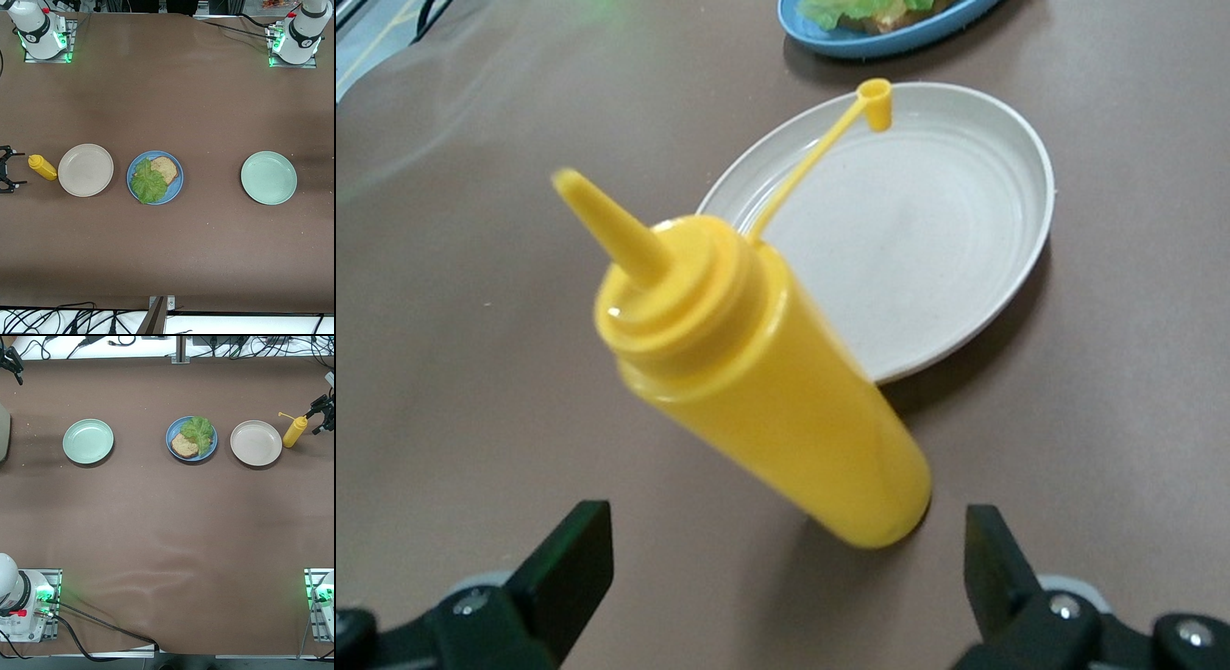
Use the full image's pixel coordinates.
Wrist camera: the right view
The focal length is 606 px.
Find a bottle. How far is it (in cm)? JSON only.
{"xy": [761, 375], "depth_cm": 13.1}
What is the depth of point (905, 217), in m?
0.319
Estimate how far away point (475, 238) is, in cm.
48.8
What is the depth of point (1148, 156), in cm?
29.1
